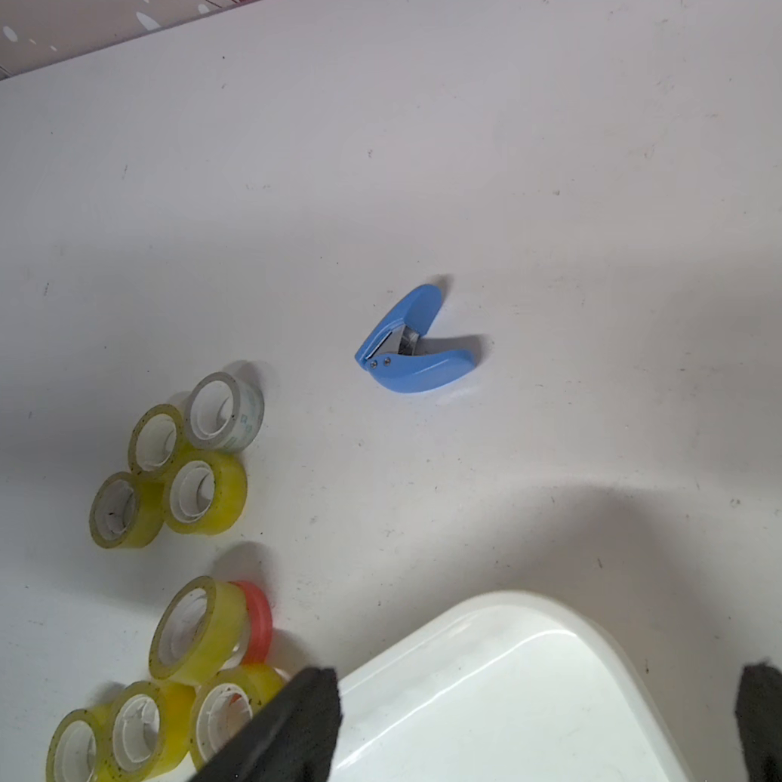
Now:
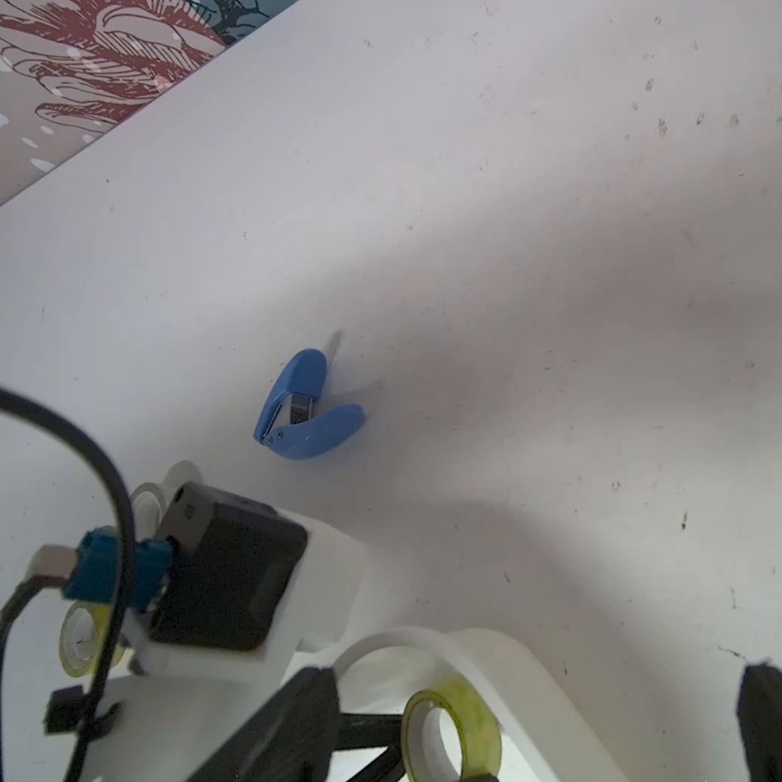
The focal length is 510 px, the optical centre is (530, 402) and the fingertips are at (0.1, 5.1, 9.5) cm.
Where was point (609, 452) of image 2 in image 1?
[733, 468]
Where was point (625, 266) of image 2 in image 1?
out of view
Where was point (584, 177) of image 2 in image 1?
[756, 193]
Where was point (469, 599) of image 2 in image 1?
[555, 575]
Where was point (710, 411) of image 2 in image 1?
out of view
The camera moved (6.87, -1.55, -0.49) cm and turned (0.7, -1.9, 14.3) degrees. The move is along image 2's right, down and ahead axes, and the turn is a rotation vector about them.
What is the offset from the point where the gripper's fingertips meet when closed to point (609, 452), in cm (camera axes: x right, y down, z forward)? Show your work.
Same point in image 1: (733, 468)
Lens distortion: small
Without the rotation = (733, 468) rotated by (-0.7, 1.9, -14.3) degrees = (764, 420)
Shift in x = 764 - 609 = 155 px
Pixels from centre = 764 - 530 = 234 px
Depth = (focal length * move right - pixels from centre * move ahead) / shift = (510 * 6.87 - 234 * (-0.49)) / 155 = (3503.7 - (-114.66)) / 155 = 3618.36 / 155 = 23.3 cm
Right of the camera = (x - centre x) * depth / focal length = (609 - 530) * 23.3 / 510 = 3.6 cm
Down from the camera = (y - centre y) * depth / focal length = (452 - 402) * 23.3 / 510 = 2.3 cm
Offset = (right, down, depth) - fingertips = (3.6, 2.3, 23.3) - (0.1, 5.1, 9.5) = (3.5, -2.8, 13.8) cm
Would the fingertips close on that exact spot? no
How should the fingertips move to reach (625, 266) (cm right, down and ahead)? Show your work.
Same point in image 1: out of view, so can't triangulate
Depth by eye ~ 24.6 cm
Right of the camera ~ 4.6 cm
Down from the camera ~ -6.1 cm
Offset = (right, down, depth) - fingertips = (4.6, -6.1, 24.6) - (0.1, 5.1, 9.5) = (4.5, -11.2, 15.1) cm
Would the fingertips close on that exact spot? no
